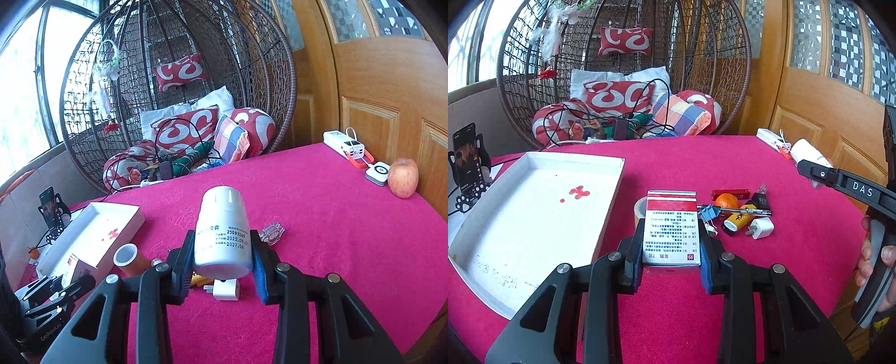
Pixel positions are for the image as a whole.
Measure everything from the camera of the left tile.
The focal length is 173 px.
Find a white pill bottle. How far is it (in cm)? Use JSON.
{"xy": [222, 229], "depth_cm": 9.7}
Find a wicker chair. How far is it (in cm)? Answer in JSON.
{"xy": [179, 98], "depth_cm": 98.6}
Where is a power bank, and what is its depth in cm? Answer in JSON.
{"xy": [347, 146], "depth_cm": 37.5}
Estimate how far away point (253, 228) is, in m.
0.293
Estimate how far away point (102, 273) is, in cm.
23.8
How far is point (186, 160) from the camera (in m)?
0.659
